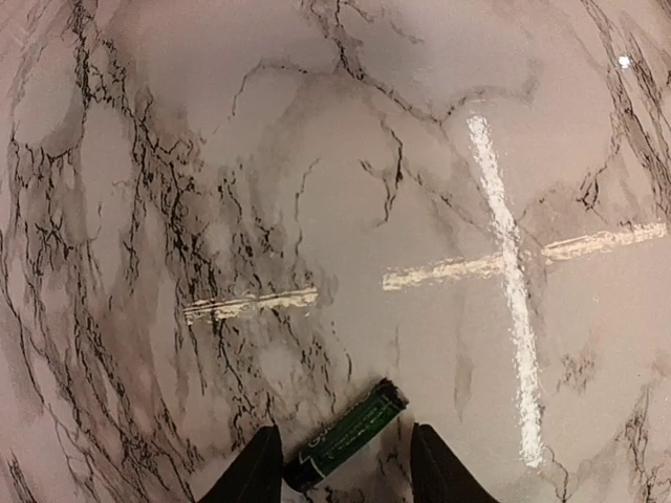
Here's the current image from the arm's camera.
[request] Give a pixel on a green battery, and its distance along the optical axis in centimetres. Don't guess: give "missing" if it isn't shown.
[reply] column 345, row 438, 8.6 centimeters
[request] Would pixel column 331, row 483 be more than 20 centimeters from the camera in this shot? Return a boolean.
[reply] false
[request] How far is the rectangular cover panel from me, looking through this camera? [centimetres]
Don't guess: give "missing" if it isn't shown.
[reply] missing
